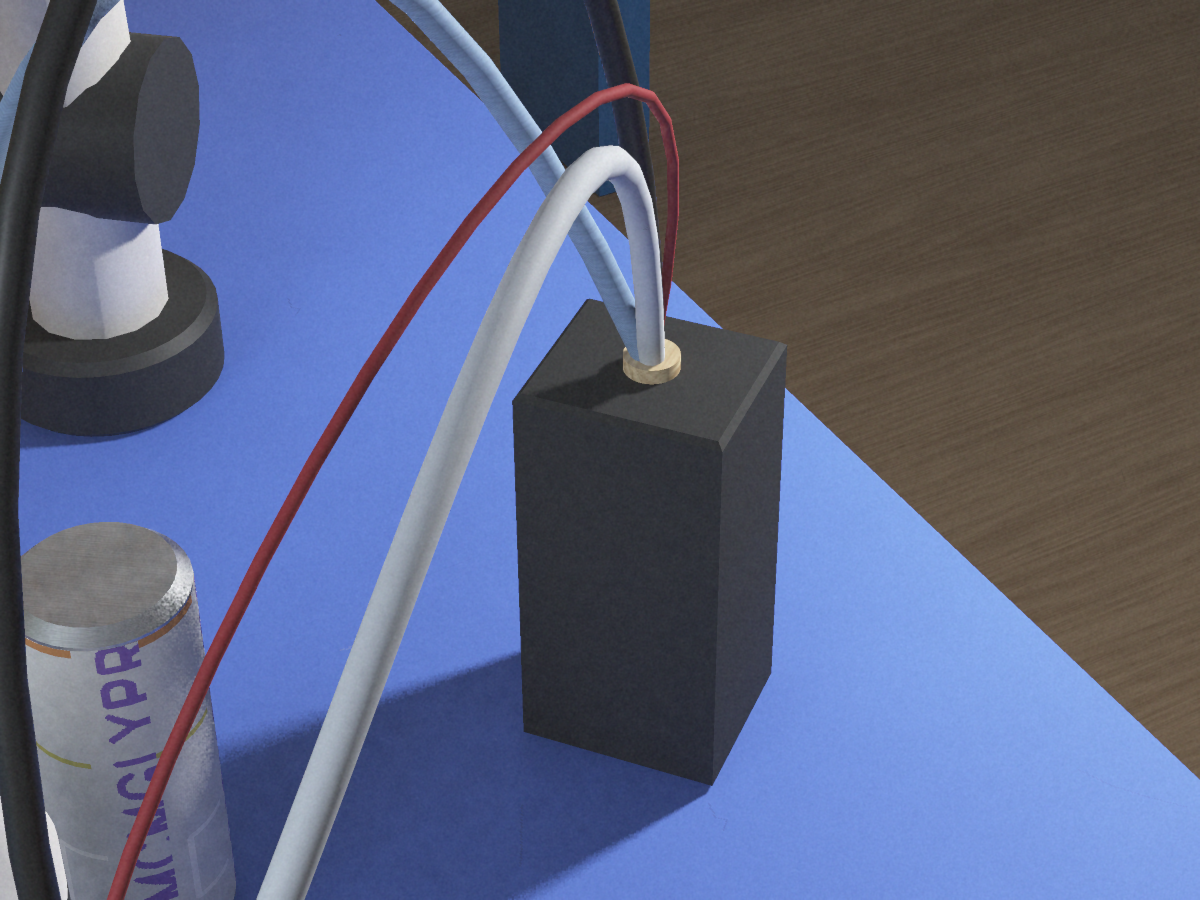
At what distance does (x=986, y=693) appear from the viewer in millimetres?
851

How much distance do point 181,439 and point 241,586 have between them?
1.593 ft

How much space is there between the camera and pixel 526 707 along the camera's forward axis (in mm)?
827

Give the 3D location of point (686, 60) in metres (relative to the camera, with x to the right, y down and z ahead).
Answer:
(0.085, -0.382, 2.466)

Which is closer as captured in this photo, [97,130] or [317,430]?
[97,130]

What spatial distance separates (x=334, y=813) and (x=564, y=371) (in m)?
0.315

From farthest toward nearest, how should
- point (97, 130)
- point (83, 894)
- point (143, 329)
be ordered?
point (143, 329) → point (97, 130) → point (83, 894)

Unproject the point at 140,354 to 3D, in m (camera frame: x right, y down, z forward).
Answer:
(-0.173, -0.036, 0.950)

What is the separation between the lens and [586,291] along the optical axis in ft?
3.421

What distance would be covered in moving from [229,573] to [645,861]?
0.203 metres

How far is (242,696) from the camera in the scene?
2.796 ft

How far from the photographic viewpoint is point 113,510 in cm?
93.1

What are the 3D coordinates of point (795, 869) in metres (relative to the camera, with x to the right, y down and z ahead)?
(0.061, 0.131, 0.789)

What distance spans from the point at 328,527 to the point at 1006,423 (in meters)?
1.158

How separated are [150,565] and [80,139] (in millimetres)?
248

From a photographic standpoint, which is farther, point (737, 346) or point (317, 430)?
point (317, 430)

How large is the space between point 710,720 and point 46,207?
32.1cm

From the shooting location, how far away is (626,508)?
2.488 ft

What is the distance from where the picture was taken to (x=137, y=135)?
89.3 cm

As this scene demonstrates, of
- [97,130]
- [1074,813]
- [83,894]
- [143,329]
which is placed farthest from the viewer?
[143,329]

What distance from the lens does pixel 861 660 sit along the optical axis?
864 millimetres

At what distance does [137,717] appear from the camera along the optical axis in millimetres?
698
